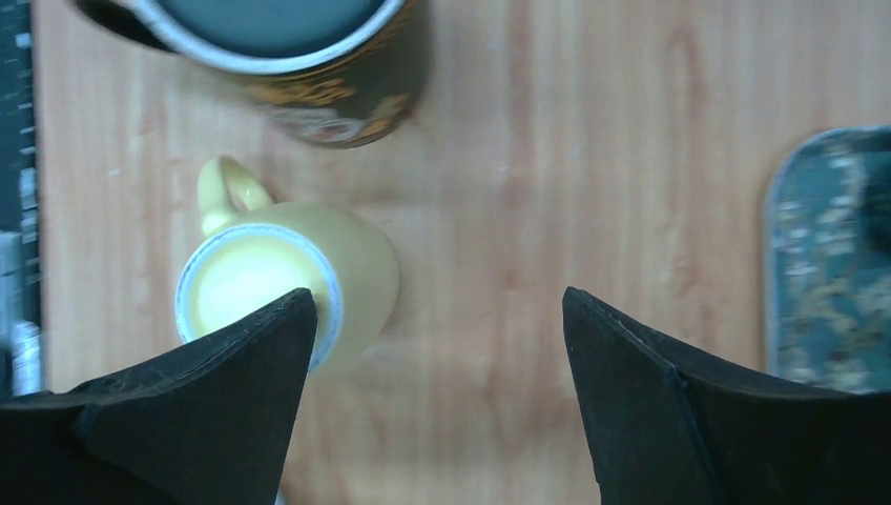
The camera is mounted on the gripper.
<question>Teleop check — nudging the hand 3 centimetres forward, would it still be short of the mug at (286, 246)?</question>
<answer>no</answer>
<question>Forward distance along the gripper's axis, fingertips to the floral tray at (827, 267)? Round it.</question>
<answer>about 7 centimetres</answer>
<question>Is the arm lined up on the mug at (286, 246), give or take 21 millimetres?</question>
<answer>no</answer>
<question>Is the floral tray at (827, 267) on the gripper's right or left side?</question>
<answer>right</answer>
